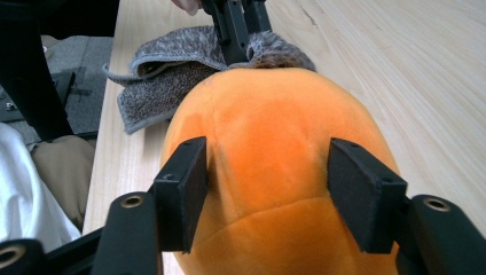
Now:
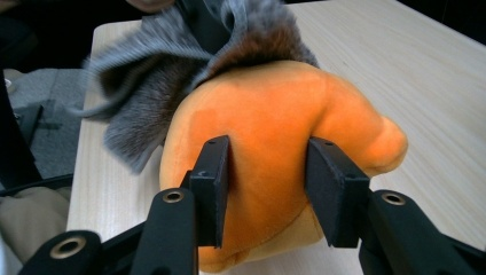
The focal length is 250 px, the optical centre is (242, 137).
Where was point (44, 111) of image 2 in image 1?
[76, 78]
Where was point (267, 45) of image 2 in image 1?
moved
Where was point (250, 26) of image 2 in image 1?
moved
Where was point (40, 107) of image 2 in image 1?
[73, 73]
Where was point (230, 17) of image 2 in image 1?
moved
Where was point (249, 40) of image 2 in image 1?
moved
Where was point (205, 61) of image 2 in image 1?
moved
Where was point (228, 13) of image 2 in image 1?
moved
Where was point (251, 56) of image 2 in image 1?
moved
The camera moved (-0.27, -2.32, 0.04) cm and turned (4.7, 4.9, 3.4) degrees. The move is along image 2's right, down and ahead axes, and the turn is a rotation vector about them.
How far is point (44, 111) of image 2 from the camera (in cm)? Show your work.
Same point in image 1: (76, 78)
Lens distortion: small
Corrected for the turn = (76, 78) rotated by (-4.7, -4.9, -3.4) degrees = (43, 107)
Parallax in y = 107 - 111 = -4 px, too small to triangulate
Depth by eye ≈ 122.5 cm
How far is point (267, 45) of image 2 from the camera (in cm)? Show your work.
Same point in image 1: it moved, so can't triangulate
Depth by eye ≈ 11.7 cm
